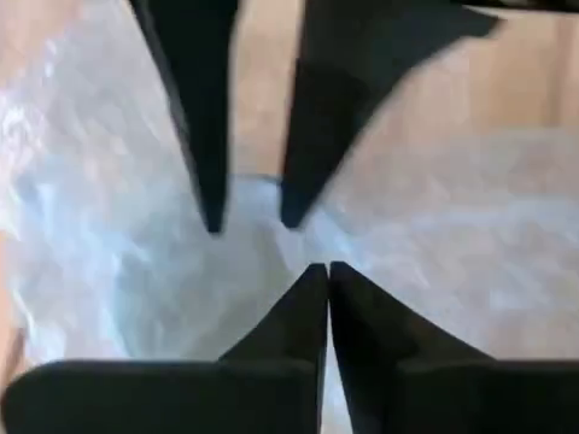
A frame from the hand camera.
The range from the camera to point (472, 88) is 27.0 cm.
From point (407, 212) to point (27, 329) it is 22.8 cm.
Between point (27, 329) and point (416, 158), the lens is nearest to point (27, 329).
